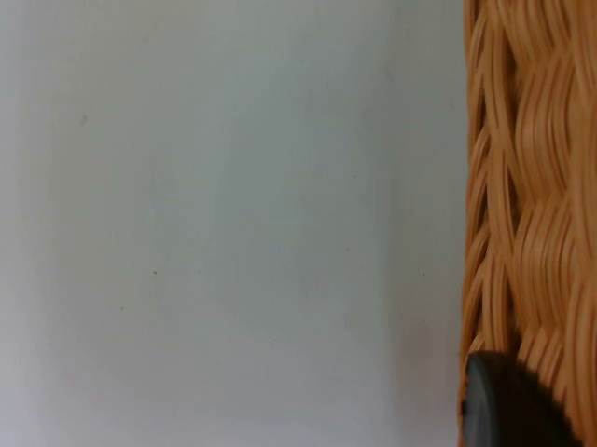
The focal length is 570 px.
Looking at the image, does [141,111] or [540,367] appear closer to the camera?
[540,367]

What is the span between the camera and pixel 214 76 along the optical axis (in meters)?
0.262

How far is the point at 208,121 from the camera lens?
26.1 centimetres

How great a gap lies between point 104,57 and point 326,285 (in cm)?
14.3

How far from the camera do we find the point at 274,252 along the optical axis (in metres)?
0.271

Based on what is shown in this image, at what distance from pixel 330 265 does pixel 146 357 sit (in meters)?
0.096

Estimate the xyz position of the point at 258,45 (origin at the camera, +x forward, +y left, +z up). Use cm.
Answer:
(27.1, 2.0, 8.9)

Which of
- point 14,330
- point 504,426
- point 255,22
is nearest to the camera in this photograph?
point 504,426

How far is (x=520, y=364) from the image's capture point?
5.15 inches

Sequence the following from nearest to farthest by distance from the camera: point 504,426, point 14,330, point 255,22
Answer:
point 504,426
point 14,330
point 255,22

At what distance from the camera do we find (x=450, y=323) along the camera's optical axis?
0.309 m

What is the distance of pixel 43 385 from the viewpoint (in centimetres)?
23.1

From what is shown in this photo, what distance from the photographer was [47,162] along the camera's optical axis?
234mm

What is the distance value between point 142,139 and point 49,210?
0.158 feet

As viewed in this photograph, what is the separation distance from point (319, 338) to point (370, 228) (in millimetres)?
61

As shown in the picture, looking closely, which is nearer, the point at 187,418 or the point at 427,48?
the point at 187,418

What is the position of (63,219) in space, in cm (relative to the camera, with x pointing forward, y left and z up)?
(23.6, 9.7, 0.6)

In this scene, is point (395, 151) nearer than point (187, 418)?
No

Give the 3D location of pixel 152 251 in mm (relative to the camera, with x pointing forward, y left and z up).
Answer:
(249, 65, -8)

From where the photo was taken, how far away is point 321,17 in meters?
0.284

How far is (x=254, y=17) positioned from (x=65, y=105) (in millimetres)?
95

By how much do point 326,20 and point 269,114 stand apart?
0.057 m

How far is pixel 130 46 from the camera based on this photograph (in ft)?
0.814
